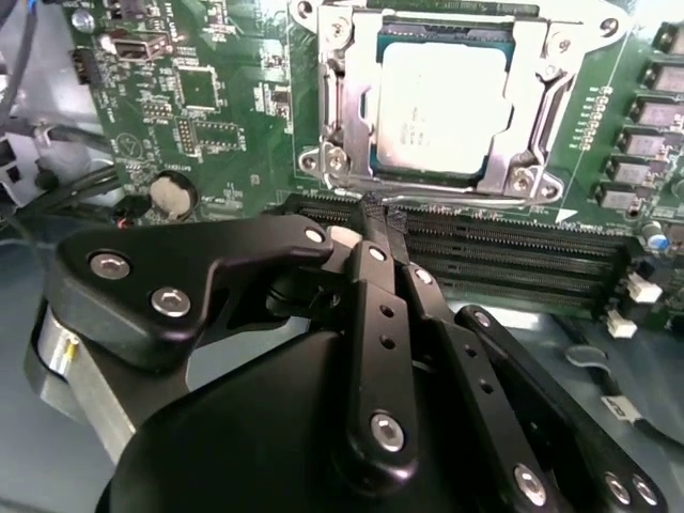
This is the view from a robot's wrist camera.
point column 47, row 481 distance to camera:
0.14 m
farther item, point column 296, row 457 vs point column 208, row 168:
point column 208, row 168
point column 182, row 141 distance to camera:
0.18 m
point column 266, row 437/point column 317, row 211 farther from lens:
point column 317, row 211
